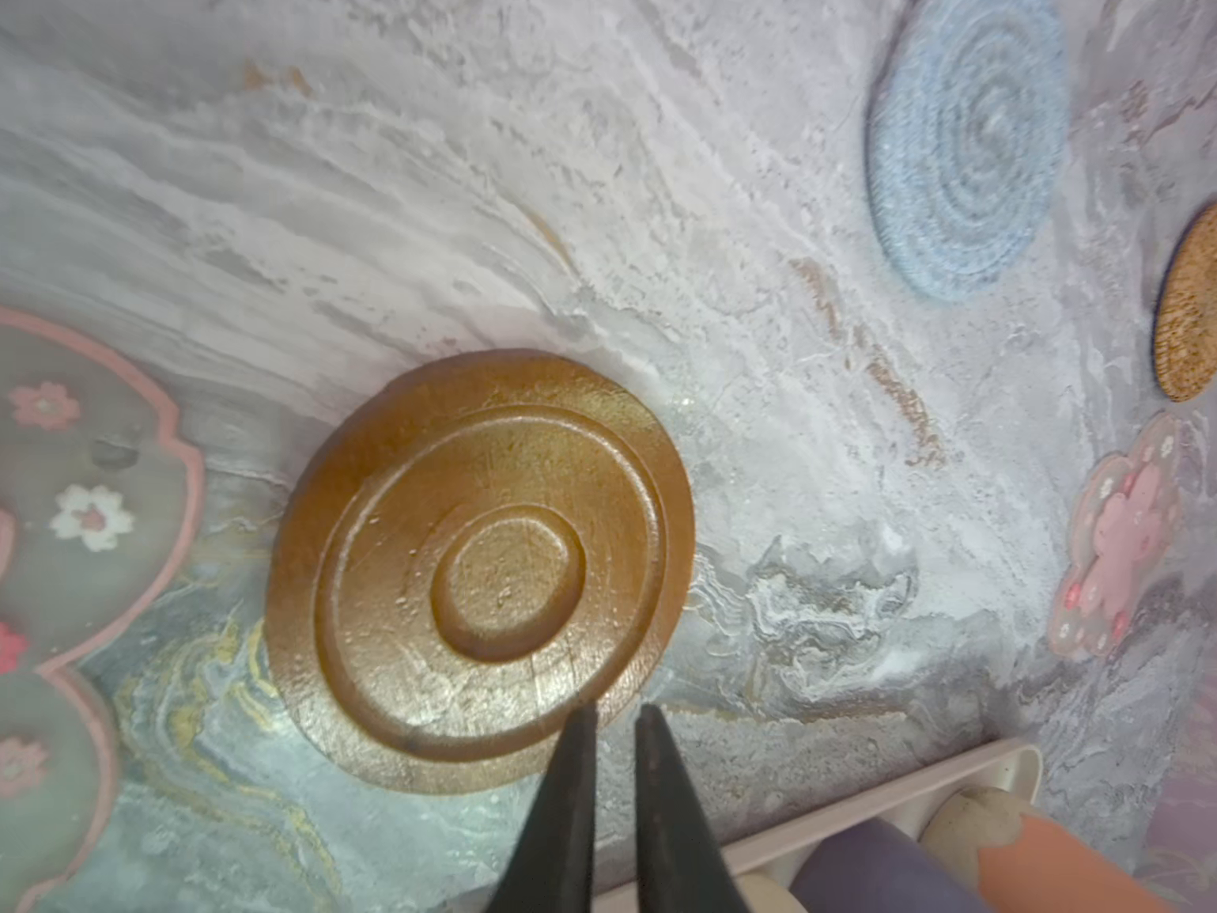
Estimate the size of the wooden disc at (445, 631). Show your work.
Physical size ≈ 10.7 cm
Endpoints: (366, 780), (587, 369)
Size in the image = √((587 − 366)² + (780 − 369)²) = 467 px
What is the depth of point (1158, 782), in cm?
51.0
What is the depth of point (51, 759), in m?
0.107
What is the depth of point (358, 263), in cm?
11.4
